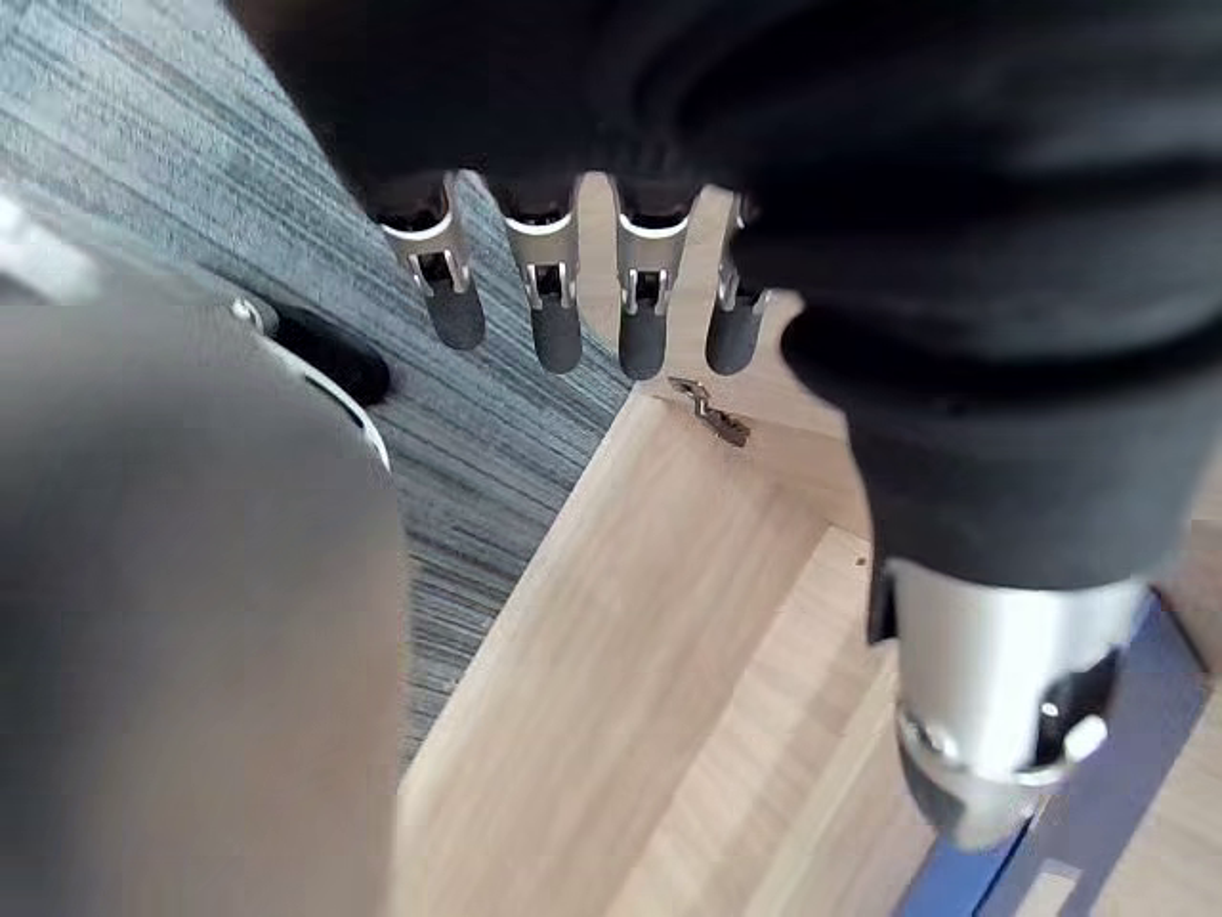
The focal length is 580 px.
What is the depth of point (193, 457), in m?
0.136
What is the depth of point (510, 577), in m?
0.697
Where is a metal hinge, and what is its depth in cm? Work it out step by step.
Location: (732, 430)
Opposite edges: (671, 376), (746, 444)
Size in pixels = sqrt((746 - 671)^2 + (444 - 376)^2) = 101 px
Real size: about 10.7 cm
Depth = focal length * real size / size in pixels = 580 * 10.7 / 101 = 61.4 cm
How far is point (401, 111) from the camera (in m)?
0.068
